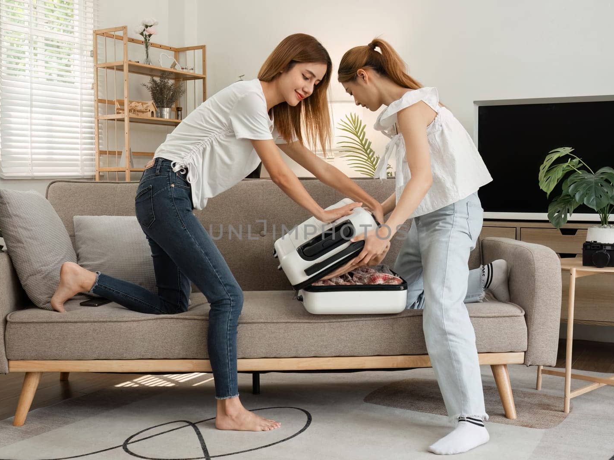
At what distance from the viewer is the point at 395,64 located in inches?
82.7

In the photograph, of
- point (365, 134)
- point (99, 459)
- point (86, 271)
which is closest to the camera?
point (99, 459)

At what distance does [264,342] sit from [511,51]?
8.41ft

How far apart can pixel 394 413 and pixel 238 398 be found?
0.56 metres

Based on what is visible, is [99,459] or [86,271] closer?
[99,459]

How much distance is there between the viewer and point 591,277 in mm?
3289

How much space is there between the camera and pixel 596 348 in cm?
347

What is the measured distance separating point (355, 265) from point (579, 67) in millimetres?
2334

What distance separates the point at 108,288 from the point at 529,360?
1403mm

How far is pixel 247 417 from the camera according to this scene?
202cm

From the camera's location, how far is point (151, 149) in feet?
15.0

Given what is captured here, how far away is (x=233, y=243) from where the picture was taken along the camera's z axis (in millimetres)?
2584

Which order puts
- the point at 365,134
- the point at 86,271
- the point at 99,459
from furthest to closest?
the point at 365,134 → the point at 86,271 → the point at 99,459

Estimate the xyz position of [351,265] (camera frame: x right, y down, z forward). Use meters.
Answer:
(0.14, 0.11, 1.98)

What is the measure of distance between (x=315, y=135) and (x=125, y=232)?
829mm

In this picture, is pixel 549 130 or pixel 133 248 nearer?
pixel 133 248

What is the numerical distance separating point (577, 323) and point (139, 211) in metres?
2.41

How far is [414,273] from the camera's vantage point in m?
2.31

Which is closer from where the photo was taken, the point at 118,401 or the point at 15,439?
the point at 15,439

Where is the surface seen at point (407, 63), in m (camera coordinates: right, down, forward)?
(0.63, -1.04, 4.00)

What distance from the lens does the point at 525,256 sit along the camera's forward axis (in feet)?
6.97

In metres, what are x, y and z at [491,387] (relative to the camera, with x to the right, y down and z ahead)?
(0.74, 0.63, 2.55)

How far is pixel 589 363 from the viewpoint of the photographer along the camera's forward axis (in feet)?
10.2
